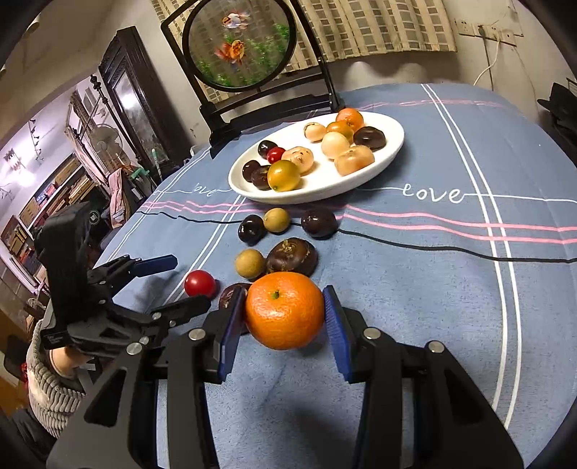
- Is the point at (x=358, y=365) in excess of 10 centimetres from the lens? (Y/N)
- N
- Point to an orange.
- (x=285, y=315)
